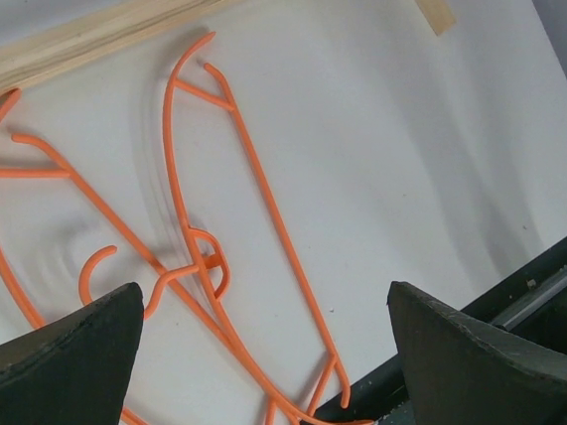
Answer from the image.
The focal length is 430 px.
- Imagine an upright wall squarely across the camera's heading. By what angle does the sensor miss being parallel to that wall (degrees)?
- 62 deg
